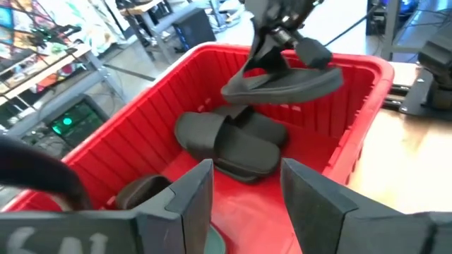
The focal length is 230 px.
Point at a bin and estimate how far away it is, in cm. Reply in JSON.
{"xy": [132, 149], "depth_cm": 50.6}
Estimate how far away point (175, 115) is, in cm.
57.3
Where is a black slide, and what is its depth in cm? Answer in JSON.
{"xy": [212, 140], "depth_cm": 47.1}
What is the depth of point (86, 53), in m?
2.51
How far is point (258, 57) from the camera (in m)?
0.37
